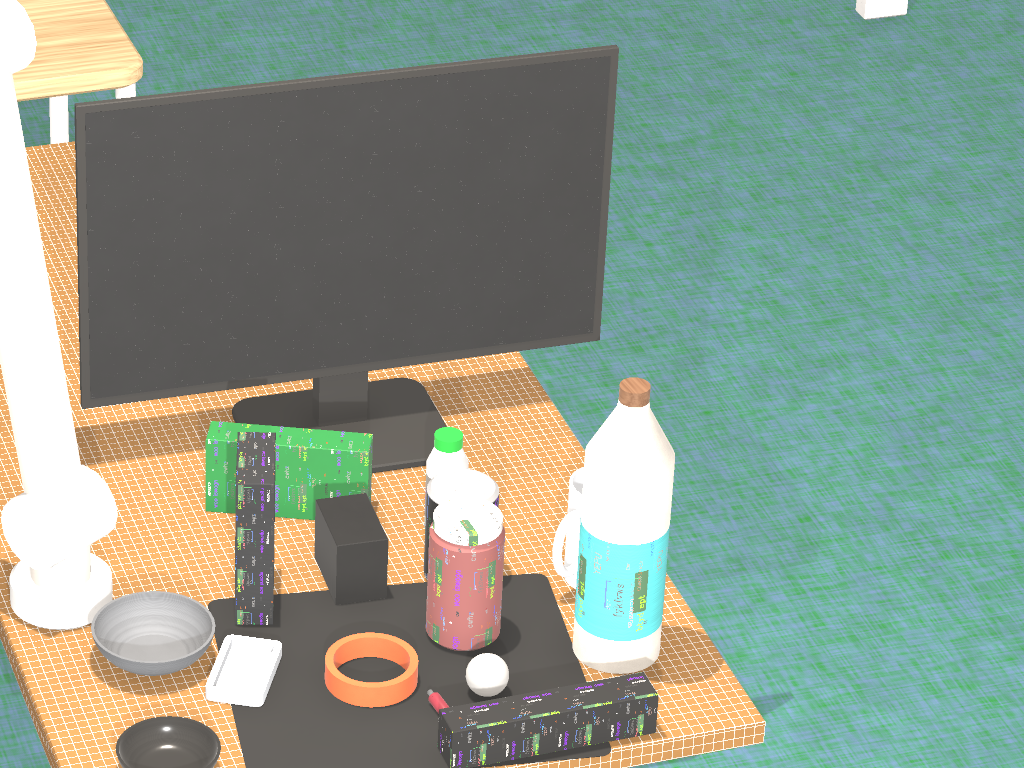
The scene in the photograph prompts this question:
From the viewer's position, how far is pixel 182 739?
3.513 m

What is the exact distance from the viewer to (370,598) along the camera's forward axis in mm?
3739

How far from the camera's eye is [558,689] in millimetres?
3545

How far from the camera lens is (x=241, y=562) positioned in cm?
365.4

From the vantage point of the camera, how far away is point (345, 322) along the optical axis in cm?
392.8

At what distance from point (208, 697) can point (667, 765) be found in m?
1.086

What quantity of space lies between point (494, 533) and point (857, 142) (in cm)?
249.9

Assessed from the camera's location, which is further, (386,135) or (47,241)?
(47,241)

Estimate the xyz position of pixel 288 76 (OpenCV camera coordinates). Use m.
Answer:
(-0.372, -0.512, 6.090)

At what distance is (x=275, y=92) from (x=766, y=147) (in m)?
2.291

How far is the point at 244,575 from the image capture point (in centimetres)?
366.3

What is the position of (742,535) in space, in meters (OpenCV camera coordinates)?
(0.314, 0.206, 4.982)

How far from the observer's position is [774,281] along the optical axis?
5578mm

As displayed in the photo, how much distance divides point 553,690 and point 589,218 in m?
0.633

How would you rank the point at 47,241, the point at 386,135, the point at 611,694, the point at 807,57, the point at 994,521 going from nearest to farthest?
the point at 611,694, the point at 386,135, the point at 47,241, the point at 994,521, the point at 807,57

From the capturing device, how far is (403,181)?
3859 mm

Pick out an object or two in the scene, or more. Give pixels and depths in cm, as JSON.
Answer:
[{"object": "jar", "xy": [465, 574], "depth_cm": 361.7}]

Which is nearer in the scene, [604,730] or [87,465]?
[604,730]
